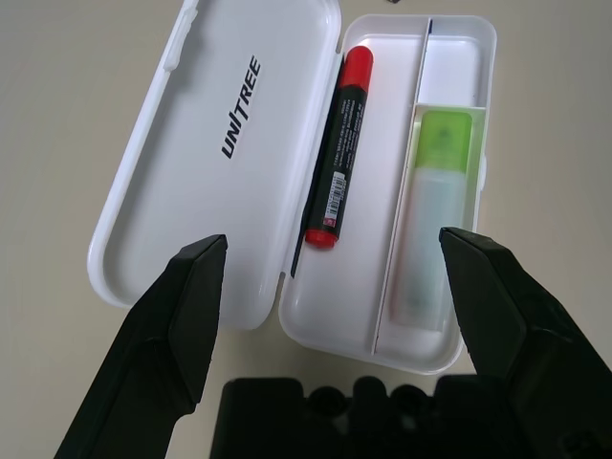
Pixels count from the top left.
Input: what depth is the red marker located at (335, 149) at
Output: 201 mm.
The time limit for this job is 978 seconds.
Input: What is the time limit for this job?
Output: 978 seconds
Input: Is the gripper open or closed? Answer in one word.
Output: Open
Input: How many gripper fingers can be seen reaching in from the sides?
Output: Two gripper fingers can be seen.
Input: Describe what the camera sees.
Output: A white plastic case lies open on a plain, light-coloured surface, with black gripper fingers reaching in from the bottom of the view. Inside the case are a black marker with red ends and a pale, see-through item with a green cap. The inside of the lid has dark lettering on it.
